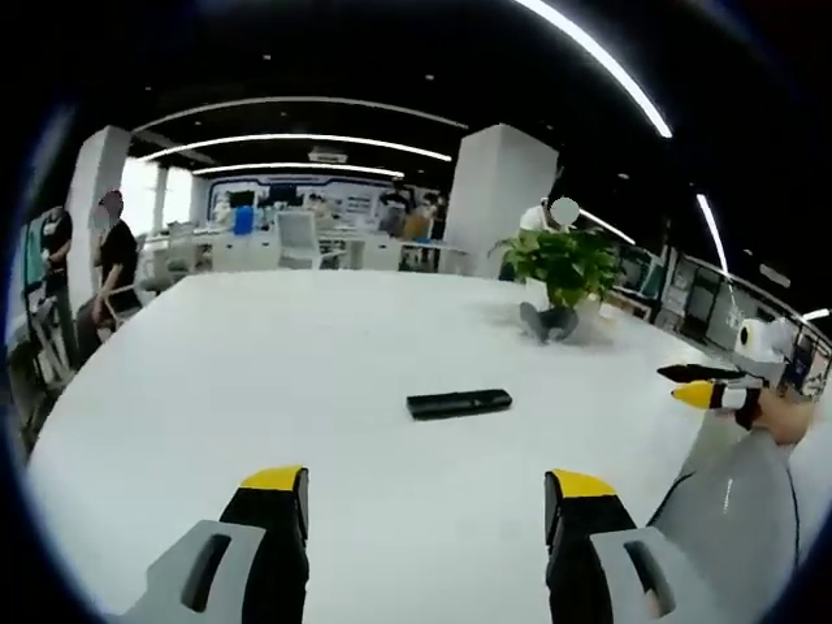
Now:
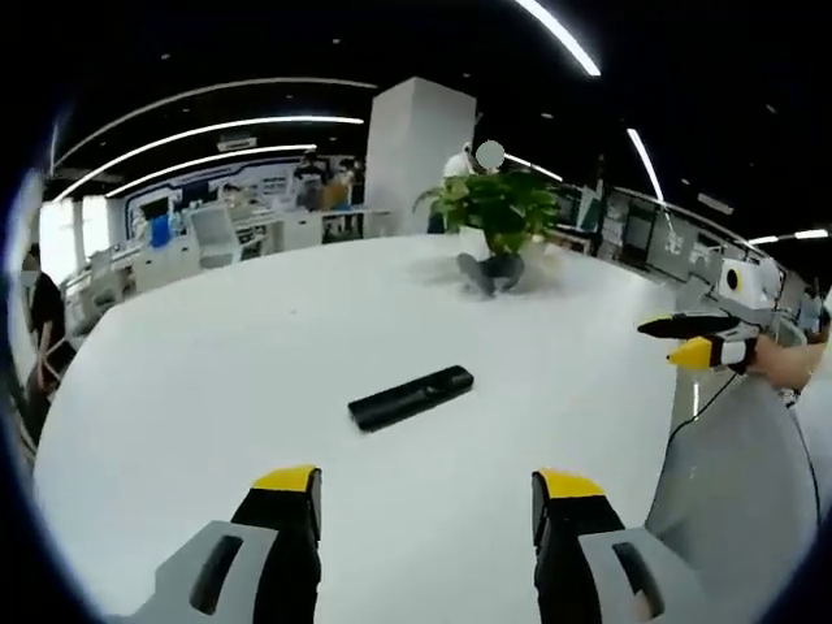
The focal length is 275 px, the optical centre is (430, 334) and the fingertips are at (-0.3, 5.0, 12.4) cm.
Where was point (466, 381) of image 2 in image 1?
[505, 402]
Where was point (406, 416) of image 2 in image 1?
[453, 416]
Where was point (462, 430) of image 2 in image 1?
[494, 436]
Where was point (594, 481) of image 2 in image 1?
[606, 482]
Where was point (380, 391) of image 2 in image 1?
[434, 394]
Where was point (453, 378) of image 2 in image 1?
[495, 398]
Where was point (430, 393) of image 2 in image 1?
[476, 404]
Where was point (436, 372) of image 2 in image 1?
[482, 390]
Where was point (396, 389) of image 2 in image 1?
[447, 395]
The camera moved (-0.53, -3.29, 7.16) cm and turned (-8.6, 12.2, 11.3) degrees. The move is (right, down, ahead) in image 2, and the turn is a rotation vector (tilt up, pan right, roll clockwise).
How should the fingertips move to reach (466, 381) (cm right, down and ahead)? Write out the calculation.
Same point in image 1: (505, 402)
Lens distortion: small
Without the rotation = (505, 402) rotated by (8.6, -12.2, -11.3) degrees = (451, 349)
Shift in y = 349 − 381 = -32 px
Pixels from centre = 349 − 334 = 15 px
Depth = (focal length × move down − pixels from centre × move ahead) ÷ shift = (275 × (-3.29) − 15 × 7.16) ÷ (-32) = (-904.75 − 107.4) ÷ (-32) = -1012.15 ÷ (-32) = 31.6 cm
Right of the camera = (x − centre x) × depth ÷ focal length = (466 − 430) × 31.6 ÷ 275 = 4.1 cm
Down from the camera = (y − centre y) × depth ÷ focal length = (381 − 334) × 31.6 ÷ 275 = 5.4 cm
From the fingertips = (right, down, depth) − fingertips = (4.1, 5.4, 31.6) − (-0.3, 5.0, 12.4) = (4.4, 0.4, 19.2) cm
If I closed now, would that point be between the fingertips? no
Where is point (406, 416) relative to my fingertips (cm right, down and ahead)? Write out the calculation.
Same point in image 1: (453, 416)
Lens distortion: small
Without the rotation = (453, 416) rotated by (8.6, -12.2, -11.3) degrees = (406, 373)
Shift in y = 373 − 416 = -43 px
Pixels from centre = 373 − 334 = 39 px
Depth = (focal length × move down − pixels from centre × move ahead) ÷ shift = (275 × (-3.29) − 39 × 7.16) ÷ (-43) = (-904.75 − 279.24) ÷ (-43) = -1183.99 ÷ (-43) = 27.5 cm
Right of the camera ≈ -2.5 cm
Down from the camera ≈ 8.5 cm
From the fingertips = (right, down, depth) − fingertips = (-2.5, 8.5, 27.5) − (-0.3, 5.0, 12.4) = (-2.2, 3.5, 15.1) cm
If I closed now, would that point be between the fingertips? no
